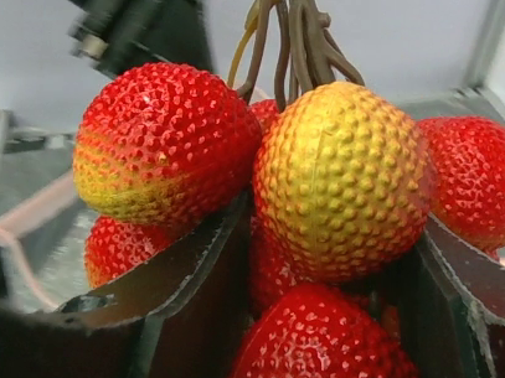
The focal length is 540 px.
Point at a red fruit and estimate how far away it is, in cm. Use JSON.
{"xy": [325, 374], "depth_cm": 8.5}
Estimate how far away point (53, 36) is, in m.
0.665
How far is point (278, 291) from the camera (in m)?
0.109
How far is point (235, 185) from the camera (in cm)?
11.4
